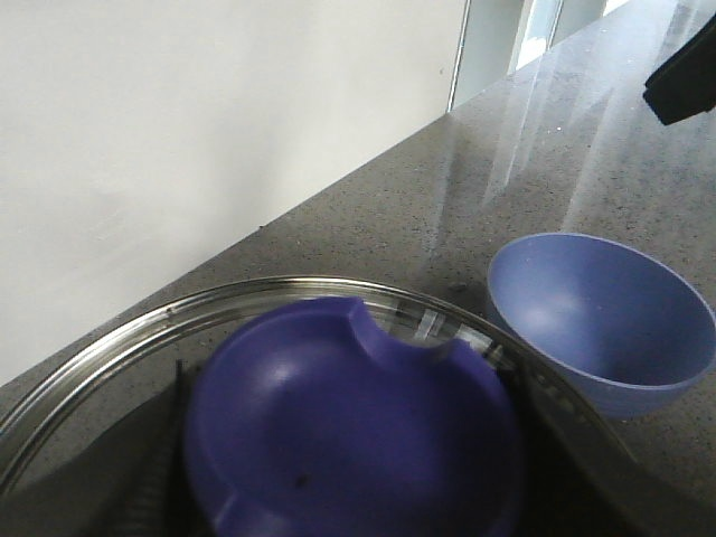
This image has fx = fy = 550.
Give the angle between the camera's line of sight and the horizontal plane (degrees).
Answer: 40 deg
